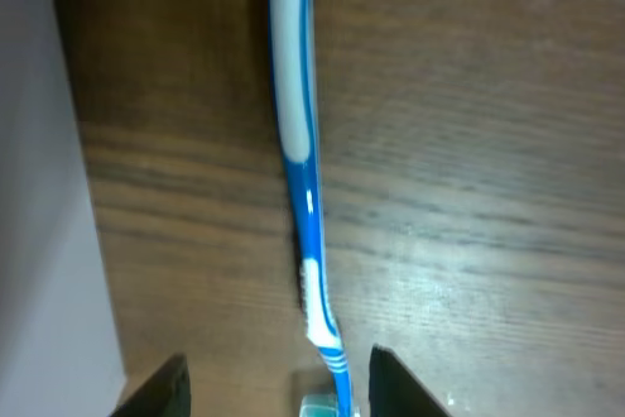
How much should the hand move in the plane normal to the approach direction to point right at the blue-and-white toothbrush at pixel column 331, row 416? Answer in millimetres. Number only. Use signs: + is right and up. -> (+27, -69)
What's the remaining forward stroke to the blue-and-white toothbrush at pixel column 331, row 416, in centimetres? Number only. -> 4.8
